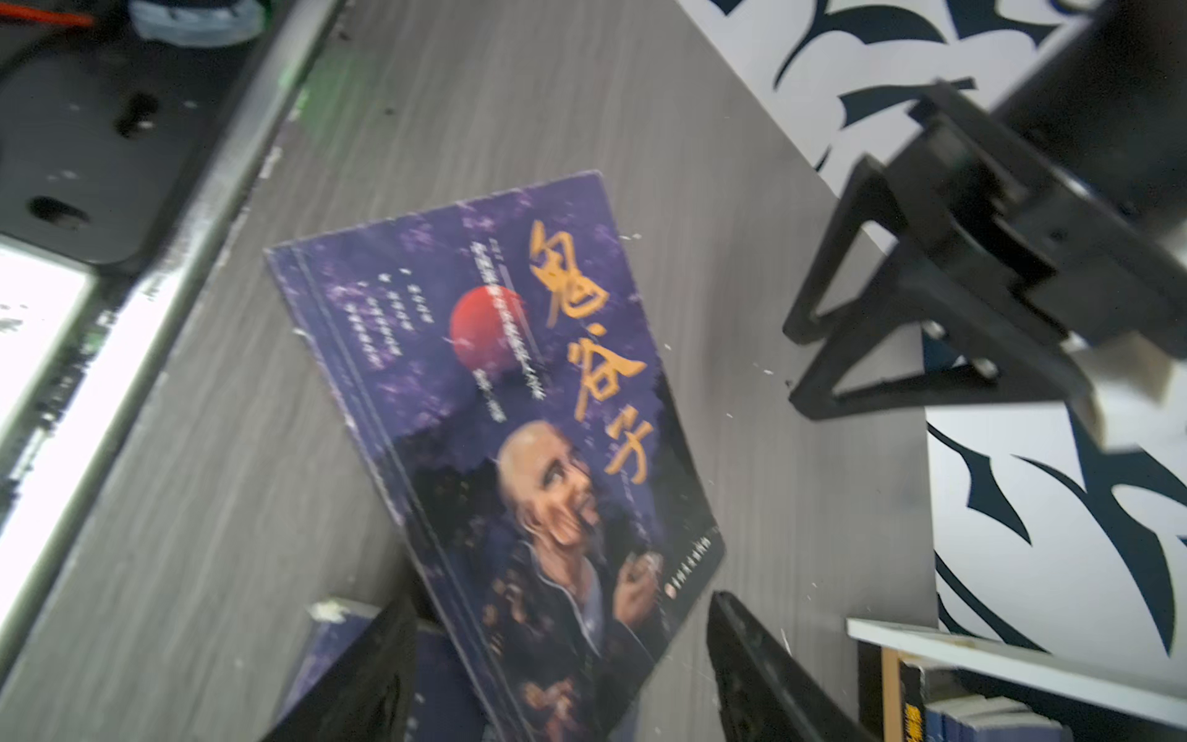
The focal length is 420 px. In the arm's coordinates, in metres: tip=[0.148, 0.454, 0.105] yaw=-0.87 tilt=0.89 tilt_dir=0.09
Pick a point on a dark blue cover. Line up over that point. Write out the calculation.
Dark blue cover: at (467, 313)
Where the gripper would land: (453, 566)
Offset right in the image ≈ 0.002 m
Offset up in the image ≈ 0.090 m
Image right, in the arm's axes = (cos(yaw), sin(yaw)) = (cos(-0.87), sin(-0.87)) = (0.645, -0.764)
Image up, in the arm's axes = (-sin(yaw), cos(yaw)) = (0.764, 0.645)
Move = offset right × image right + offset up × image up = 0.002 × (0.645, -0.764) + 0.090 × (0.764, 0.645) = (0.070, 0.057) m
New position = tip + move = (0.148, 0.454) + (0.070, 0.057) = (0.218, 0.511) m
Distance to move = √(0.070² + 0.057²) = 0.090 m
Lined up already (within 0.02 m)? 0.090 ≥ 0.02, so no
